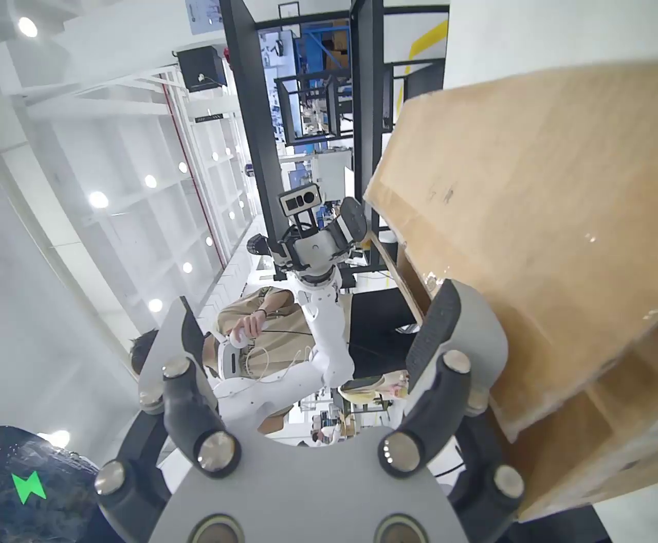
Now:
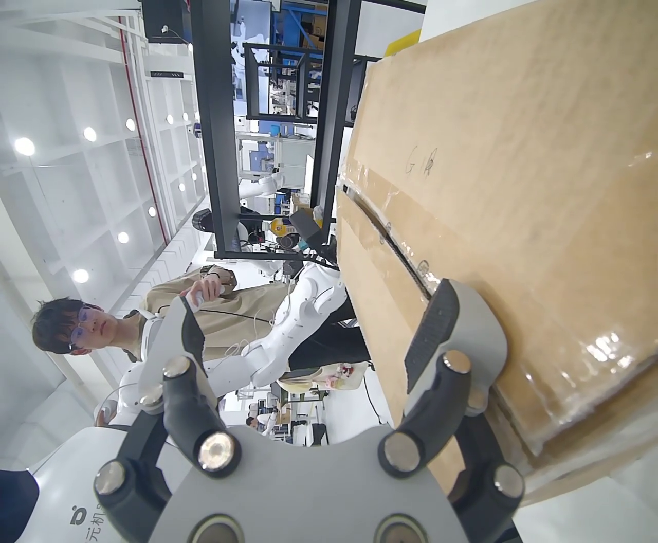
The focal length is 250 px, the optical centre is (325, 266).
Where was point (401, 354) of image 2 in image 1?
hidden
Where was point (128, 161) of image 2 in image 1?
[185, 199]
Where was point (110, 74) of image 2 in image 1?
[159, 126]
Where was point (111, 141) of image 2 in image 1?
[168, 185]
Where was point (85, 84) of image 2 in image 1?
[141, 138]
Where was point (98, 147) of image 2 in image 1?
[159, 191]
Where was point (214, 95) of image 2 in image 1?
[260, 135]
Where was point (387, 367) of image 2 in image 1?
hidden
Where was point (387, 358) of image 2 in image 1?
hidden
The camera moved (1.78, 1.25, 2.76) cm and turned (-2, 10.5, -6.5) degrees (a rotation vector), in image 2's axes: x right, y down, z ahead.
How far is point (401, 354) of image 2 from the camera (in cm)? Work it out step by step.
Match in image 1: hidden, so can't triangulate
Depth ≈ 15.4 cm
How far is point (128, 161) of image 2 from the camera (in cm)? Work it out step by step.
Match in image 1: (185, 199)
Lens distortion: too large to triangulate
Depth ≈ 398.0 cm
